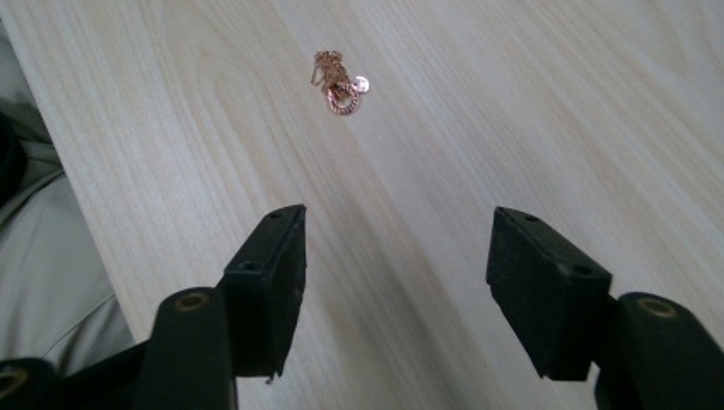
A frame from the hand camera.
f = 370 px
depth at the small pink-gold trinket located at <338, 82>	15.1 cm
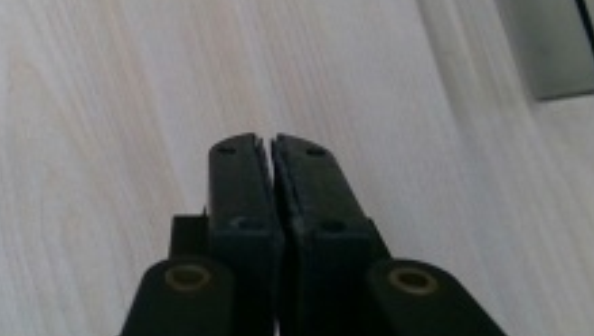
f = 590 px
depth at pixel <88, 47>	17.3 cm
